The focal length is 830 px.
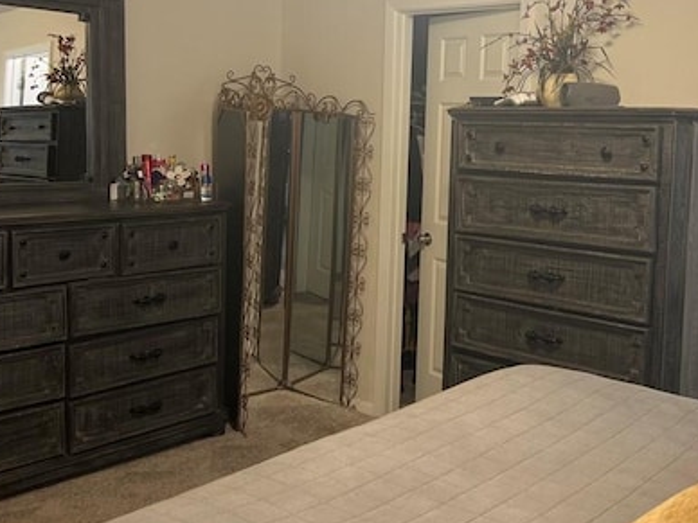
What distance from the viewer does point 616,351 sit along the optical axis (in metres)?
2.78

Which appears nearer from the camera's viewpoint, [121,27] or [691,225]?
[691,225]

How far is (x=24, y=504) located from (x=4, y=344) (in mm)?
600

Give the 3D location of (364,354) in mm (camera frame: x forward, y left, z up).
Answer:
(4371, -84, -483)

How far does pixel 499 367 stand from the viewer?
3138 mm

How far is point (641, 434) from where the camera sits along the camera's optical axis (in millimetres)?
1924

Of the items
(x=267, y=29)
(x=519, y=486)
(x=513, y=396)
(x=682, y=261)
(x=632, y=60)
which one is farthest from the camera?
(x=267, y=29)

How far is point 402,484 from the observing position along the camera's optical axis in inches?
64.9

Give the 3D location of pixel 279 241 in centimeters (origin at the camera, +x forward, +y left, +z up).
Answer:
(424, 34, 10)

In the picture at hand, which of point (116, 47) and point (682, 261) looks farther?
point (116, 47)

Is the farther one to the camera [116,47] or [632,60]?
[116,47]

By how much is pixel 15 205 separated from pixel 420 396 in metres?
2.13

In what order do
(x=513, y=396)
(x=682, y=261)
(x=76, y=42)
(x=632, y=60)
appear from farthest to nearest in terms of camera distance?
(x=76, y=42) → (x=632, y=60) → (x=682, y=261) → (x=513, y=396)

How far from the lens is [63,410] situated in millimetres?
3408

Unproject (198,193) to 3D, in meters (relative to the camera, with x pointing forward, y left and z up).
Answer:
(3.96, 0.69, 0.32)

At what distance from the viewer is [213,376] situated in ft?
12.8

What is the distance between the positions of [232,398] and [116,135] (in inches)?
52.6

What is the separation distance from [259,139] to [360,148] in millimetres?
544

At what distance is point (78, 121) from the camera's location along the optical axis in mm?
3804

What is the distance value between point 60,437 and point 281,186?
153 centimetres

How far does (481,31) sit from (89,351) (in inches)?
87.8

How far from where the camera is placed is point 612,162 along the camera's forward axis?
8.92ft

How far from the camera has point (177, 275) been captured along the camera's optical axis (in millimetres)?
3682
